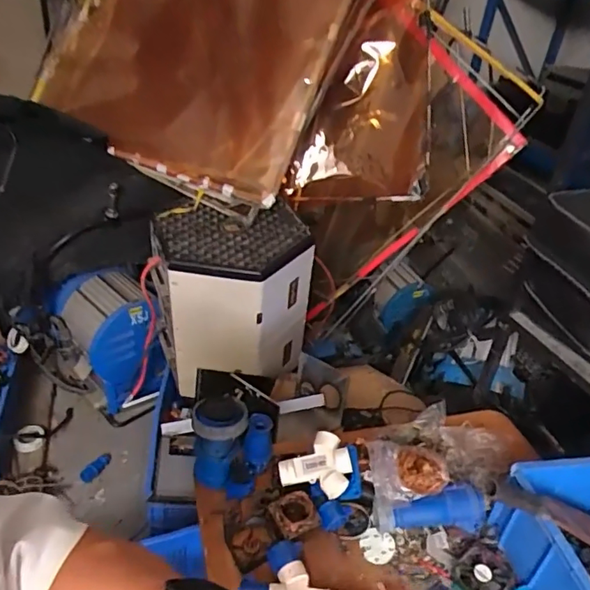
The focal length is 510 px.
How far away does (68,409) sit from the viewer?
6.944 feet

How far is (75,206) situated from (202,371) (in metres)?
0.697

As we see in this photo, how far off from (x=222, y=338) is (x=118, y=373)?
0.641 meters

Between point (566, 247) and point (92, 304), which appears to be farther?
point (92, 304)

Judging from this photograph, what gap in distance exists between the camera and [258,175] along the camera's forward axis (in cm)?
151.3

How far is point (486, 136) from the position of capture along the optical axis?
1731 mm

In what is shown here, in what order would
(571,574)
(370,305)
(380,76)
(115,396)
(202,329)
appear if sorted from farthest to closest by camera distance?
(370,305) → (115,396) → (380,76) → (202,329) → (571,574)

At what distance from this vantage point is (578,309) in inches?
46.35

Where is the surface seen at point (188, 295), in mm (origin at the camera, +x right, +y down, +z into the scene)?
(-317, 3, 1508)

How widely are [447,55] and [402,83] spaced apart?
25.02 inches

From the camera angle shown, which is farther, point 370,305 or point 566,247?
point 370,305

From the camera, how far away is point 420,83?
178.6 cm

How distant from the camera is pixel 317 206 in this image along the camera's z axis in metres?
1.877

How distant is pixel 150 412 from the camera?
6.950ft

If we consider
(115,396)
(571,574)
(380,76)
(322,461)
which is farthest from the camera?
(115,396)

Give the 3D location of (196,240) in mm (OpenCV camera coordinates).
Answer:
(-295, -163, 1518)

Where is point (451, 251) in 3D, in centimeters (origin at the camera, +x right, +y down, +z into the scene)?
(76.6, -21.4, 248.4)

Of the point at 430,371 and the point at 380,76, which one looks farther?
the point at 430,371

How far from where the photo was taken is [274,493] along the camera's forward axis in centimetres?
103.2

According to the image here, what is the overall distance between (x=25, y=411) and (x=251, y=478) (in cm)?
146.7

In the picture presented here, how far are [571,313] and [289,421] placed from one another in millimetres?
885

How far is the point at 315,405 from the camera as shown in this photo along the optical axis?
1644 millimetres

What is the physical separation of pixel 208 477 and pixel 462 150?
1.374 m
